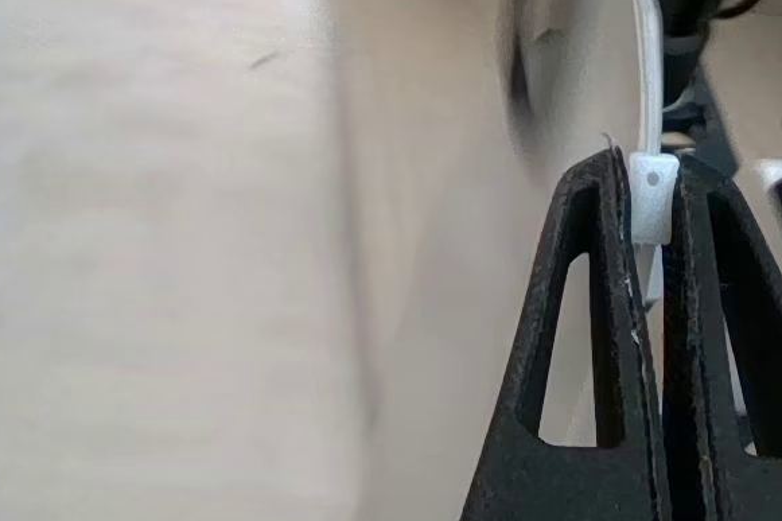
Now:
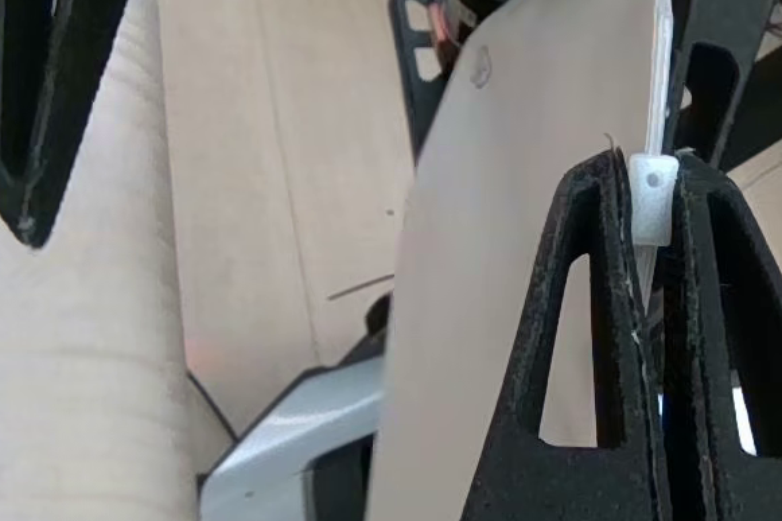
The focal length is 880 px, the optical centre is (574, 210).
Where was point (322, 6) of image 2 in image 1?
[437, 74]
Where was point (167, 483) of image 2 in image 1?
[364, 460]
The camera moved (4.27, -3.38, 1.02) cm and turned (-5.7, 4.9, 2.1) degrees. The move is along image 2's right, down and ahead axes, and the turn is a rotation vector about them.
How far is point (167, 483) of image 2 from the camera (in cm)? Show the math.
In image 1: (364, 460)
Lens distortion: small
Without the rotation = (364, 460) rotated by (5.7, -4.9, -2.1) degrees = (296, 381)
Shift in x = 296 − 167 = 129 px
Pixels from centre = 296 − 574 = -278 px
Depth = (focal length × move right − pixels from centre × move ahead) / shift = (880 × 4.27 − (-278) × 1.02) / 129 = (3757.6 − (-283.56)) / 129 = 4041.16 / 129 = 31.3 cm
